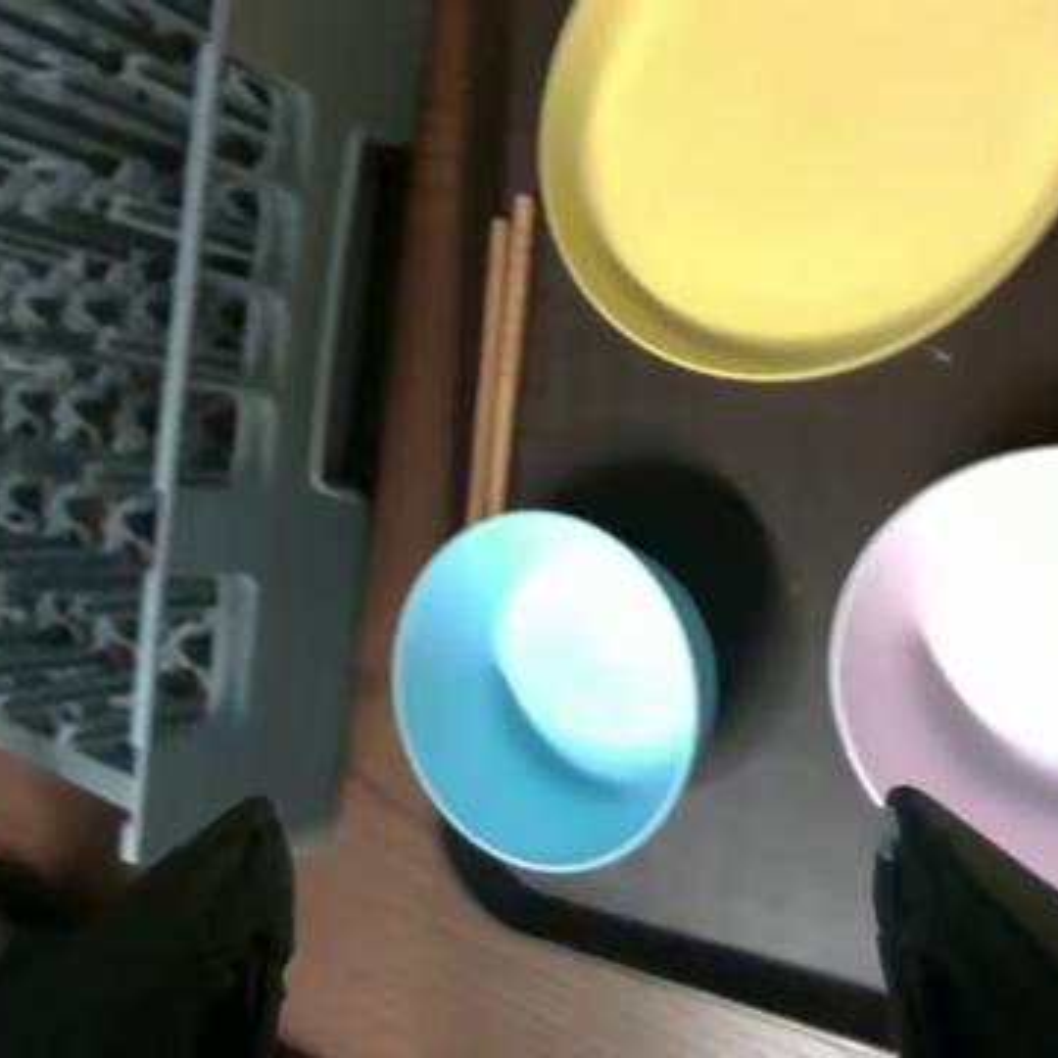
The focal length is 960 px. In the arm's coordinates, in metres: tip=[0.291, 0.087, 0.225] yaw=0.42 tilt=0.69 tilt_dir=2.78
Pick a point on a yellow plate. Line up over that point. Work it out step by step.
Yellow plate: at (818, 151)
Spot straight below the gripper: (948, 662)
Error right in the image ≈ -0.038 m
Error up in the image ≈ 0.167 m
Image right, in the arm's axes = (cos(yaw), sin(yaw)) = (cos(0.42), sin(0.42)) = (0.913, 0.408)
Image up, in the arm's axes = (-sin(yaw), cos(yaw)) = (-0.408, 0.913)
Move = error right × image right + error up × image up = -0.038 × (0.913, 0.408) + 0.167 × (-0.408, 0.913) = (-0.103, 0.137) m
New position = tip + move = (0.291, 0.087) + (-0.103, 0.137) = (0.188, 0.224) m
Length of the move = √((-0.103)² + 0.137²) = 0.171 m
Lined up to begin with (within 0.02 m)? 0.171 ≥ 0.02, so no
